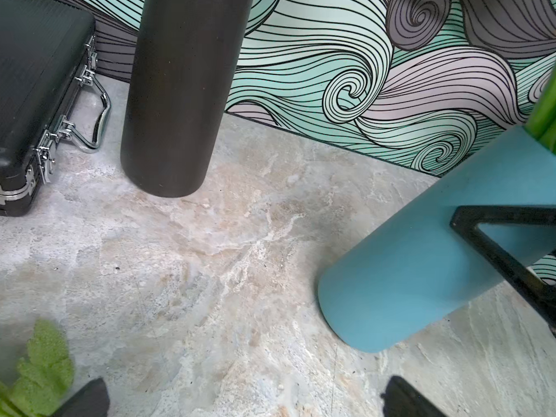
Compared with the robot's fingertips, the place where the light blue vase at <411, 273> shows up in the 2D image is higher.
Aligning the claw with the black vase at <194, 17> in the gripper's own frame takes 3.8cm left and 12.7cm up.
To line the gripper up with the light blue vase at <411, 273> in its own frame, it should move 13.7cm right and 4.6cm down.
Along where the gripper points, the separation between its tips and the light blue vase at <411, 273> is 12.7cm.
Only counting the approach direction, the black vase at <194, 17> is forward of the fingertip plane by 18.8cm.
